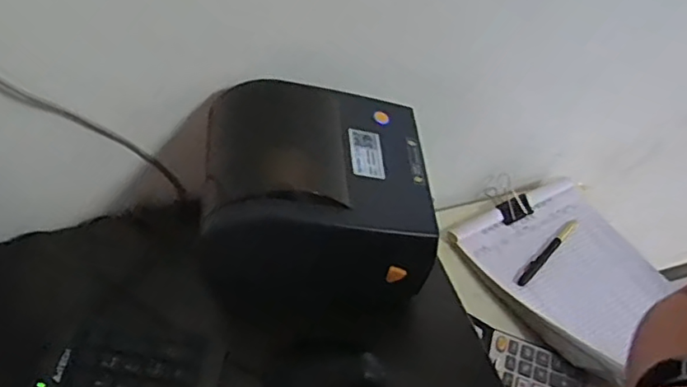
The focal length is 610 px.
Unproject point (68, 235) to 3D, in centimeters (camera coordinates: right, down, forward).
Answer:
(-28.8, 4.5, 63.8)

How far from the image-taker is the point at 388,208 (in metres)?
0.532

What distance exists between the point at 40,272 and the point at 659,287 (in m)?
0.730

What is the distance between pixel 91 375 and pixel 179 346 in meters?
0.079

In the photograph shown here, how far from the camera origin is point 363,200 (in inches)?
20.79

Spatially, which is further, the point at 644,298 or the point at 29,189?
the point at 644,298

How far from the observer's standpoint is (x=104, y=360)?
543mm

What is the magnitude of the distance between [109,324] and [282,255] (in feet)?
0.576

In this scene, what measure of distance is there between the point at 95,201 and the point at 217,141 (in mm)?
161

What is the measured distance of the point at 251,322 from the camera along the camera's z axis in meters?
0.587

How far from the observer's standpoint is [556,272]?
80.0 cm

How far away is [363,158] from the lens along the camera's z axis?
1.814 ft

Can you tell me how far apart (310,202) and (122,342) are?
0.751ft

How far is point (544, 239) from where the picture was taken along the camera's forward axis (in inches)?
33.13

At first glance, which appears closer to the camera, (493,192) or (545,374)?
(545,374)

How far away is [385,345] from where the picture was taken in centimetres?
58.3

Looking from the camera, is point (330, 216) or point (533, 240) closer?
point (330, 216)

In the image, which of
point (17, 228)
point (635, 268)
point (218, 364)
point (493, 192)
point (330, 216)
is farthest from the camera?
point (493, 192)

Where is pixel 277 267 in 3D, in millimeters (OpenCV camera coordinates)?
(-66, 73, 601)

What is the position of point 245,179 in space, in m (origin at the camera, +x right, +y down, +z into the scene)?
(-0.094, -0.013, 0.578)

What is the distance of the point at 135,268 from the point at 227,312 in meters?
0.116

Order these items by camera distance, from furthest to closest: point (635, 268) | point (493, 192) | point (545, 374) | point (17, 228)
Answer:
1. point (493, 192)
2. point (635, 268)
3. point (545, 374)
4. point (17, 228)

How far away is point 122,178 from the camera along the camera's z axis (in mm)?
633
